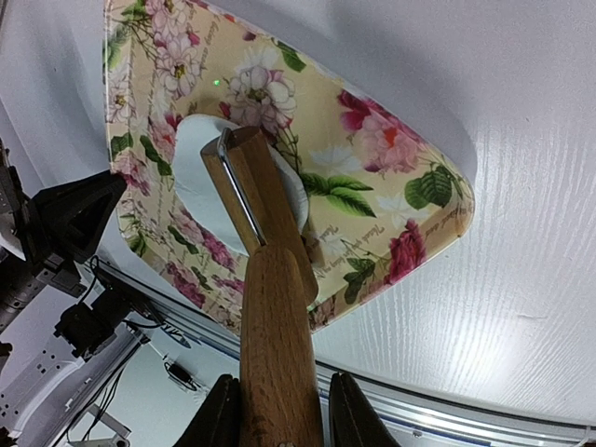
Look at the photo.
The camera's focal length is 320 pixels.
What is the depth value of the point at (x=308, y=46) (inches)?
4.5 inches.

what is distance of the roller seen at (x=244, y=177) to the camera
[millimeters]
131 millimeters.

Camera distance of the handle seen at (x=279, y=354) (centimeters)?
9.1 centimeters.

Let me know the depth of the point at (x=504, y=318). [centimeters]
15.0 centimeters.

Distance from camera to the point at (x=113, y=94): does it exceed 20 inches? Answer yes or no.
No.

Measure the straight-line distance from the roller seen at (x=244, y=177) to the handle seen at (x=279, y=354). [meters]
0.073 meters.

